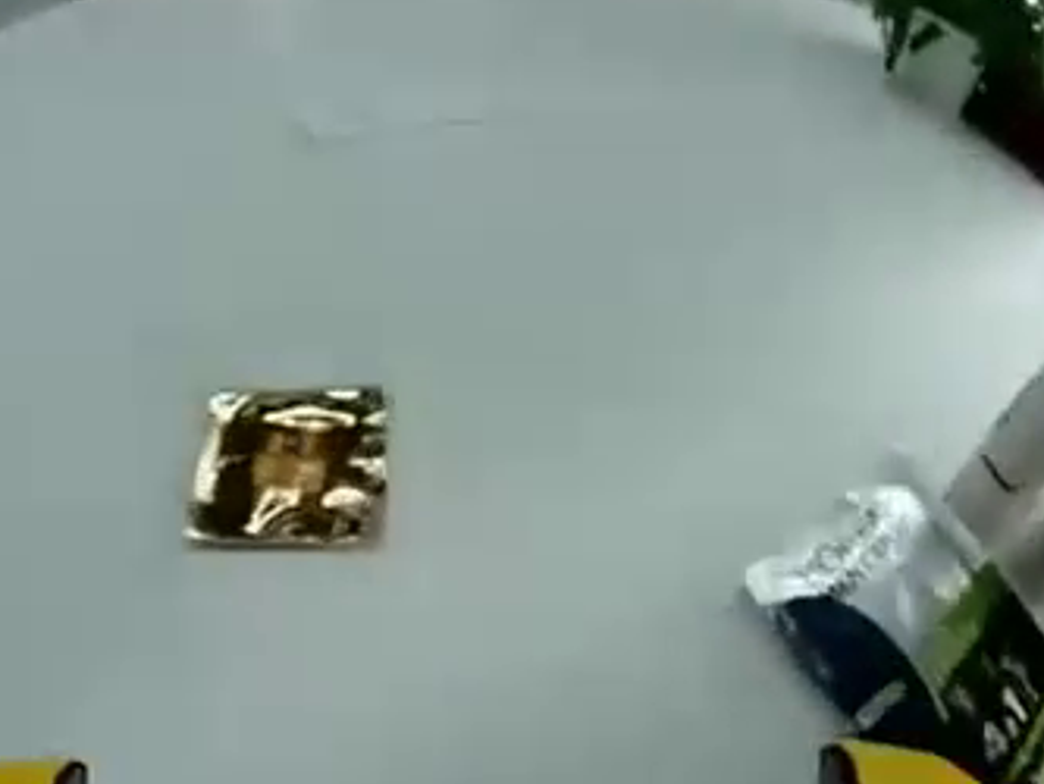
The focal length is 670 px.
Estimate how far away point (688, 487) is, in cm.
22.4
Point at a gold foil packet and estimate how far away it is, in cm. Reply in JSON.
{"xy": [296, 462], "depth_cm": 21.8}
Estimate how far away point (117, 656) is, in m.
0.173
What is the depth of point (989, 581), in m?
0.201
